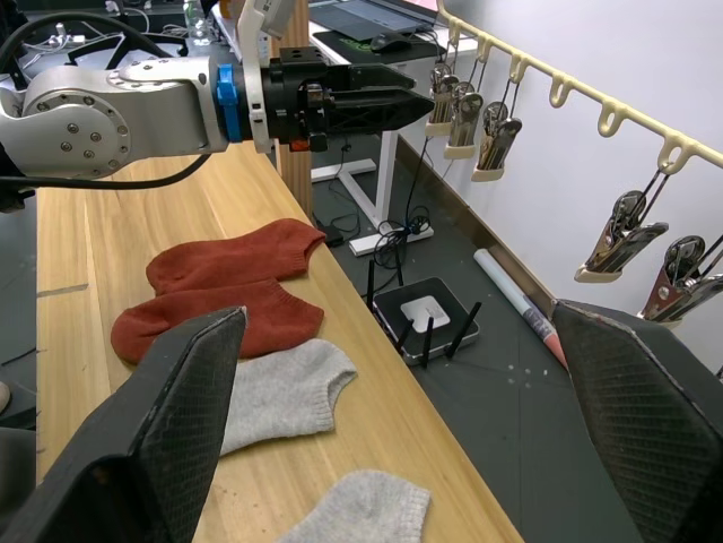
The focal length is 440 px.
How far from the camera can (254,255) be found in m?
0.50

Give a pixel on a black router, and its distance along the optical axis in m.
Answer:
[426,321], 1.199 m

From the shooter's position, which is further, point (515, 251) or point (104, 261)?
point (515, 251)

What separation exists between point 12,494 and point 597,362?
17.53 inches

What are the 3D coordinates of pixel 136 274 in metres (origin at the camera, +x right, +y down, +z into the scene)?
(-0.257, 0.005, 0.494)

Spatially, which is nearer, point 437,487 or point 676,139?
point 676,139

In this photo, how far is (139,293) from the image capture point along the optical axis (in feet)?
1.55

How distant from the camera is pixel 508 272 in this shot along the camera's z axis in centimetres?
137.7

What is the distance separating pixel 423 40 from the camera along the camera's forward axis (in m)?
1.17

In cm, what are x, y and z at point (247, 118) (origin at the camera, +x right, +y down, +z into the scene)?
(-7.9, -10.2, 29.8)

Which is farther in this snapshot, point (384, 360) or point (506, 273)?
point (506, 273)

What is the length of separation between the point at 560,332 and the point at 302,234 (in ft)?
1.47

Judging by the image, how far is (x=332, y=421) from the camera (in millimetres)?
374

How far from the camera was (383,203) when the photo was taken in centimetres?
144.3

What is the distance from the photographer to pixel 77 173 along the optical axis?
284mm

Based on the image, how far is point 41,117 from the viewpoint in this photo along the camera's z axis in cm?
25.3

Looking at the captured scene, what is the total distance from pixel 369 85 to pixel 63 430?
1.203 feet

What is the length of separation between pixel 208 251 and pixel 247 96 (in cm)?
25.9
